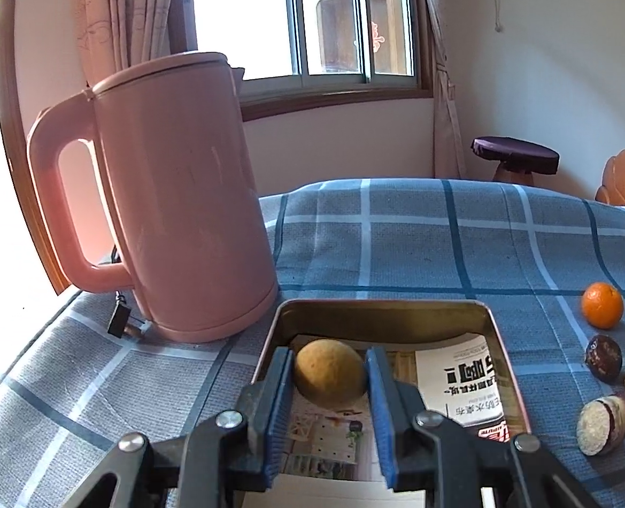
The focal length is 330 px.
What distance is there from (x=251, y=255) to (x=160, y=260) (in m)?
0.079

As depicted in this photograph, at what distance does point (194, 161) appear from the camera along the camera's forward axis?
0.725 feet

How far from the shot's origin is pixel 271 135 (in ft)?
3.930

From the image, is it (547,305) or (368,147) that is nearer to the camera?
(547,305)

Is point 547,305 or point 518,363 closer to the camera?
point 518,363

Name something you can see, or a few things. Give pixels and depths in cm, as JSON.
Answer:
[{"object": "small yellow-brown round fruit", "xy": [330, 371], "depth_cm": 10.3}, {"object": "stool", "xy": [515, 157], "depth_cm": 163.4}, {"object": "tall pink kettle", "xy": [178, 198], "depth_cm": 22.4}, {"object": "metal tray", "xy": [494, 338], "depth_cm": 18.5}]

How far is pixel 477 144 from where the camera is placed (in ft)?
5.852

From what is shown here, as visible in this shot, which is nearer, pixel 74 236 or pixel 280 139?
pixel 74 236

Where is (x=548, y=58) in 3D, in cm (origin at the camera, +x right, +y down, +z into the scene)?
(165.4, -145.3, 156.8)

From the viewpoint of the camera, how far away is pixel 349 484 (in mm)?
149

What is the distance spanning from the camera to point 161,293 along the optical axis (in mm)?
251

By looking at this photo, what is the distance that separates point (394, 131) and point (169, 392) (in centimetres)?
190.3

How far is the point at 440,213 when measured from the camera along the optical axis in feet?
1.204

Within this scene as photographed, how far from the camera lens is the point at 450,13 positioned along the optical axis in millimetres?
1860

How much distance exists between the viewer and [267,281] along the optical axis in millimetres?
304

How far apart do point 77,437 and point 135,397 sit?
2.47 inches

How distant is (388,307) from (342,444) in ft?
0.328

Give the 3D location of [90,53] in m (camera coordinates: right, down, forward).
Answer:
(-0.585, -0.535, 0.586)
